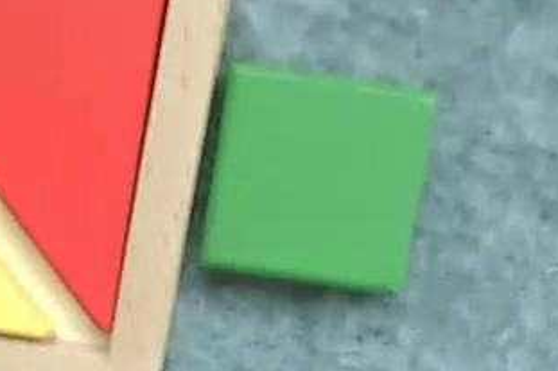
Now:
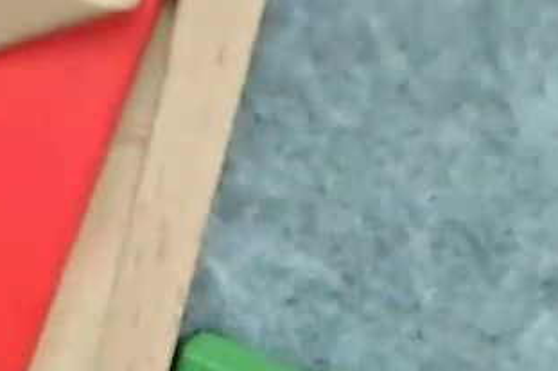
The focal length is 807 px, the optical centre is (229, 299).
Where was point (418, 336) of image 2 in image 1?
[419, 55]
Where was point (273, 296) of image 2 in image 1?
[295, 29]
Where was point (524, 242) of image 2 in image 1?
out of view
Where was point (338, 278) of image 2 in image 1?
[346, 10]
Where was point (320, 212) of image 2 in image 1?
out of view
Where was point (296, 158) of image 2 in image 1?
out of view
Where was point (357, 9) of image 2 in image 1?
out of view
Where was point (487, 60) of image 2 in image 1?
out of view
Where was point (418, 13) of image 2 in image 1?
out of view
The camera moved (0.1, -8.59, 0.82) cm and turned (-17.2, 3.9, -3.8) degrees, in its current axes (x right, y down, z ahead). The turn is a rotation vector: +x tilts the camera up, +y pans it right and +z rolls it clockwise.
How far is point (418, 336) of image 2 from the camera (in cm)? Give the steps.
Same point in image 1: (419, 55)
Lens distortion: small
With the camera's turn undone = (419, 55) rotated by (17.2, -3.9, 3.8) degrees = (412, -225)
Parallax in y = -225 - 336 = -561 px
Pixels from centre = -225 - 299 = -524 px
Depth = (focal length * move down - pixels from centre * move ahead) / parallax = (807 * (-8.59) - (-524) * 0.82) / (-561) = (-6932.13 - (-429.68)) / (-561) = -6502.45 / (-561) = 11.6 cm
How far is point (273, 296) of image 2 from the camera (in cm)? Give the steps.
Same point in image 1: (295, 29)
Lens distortion: small
With the camera's turn undone = (295, 29) rotated by (17.2, -3.9, 3.8) degrees = (275, -274)
Parallax in y = -274 - 296 = -570 px
Pixels from centre = -274 - 299 = -573 px
Depth = (focal length * move down - pixels from centre * move ahead) / parallax = (807 * (-8.59) - (-573) * 0.82) / (-570) = (-6932.13 - (-469.86)) / (-570) = -6462.27 / (-570) = 11.3 cm
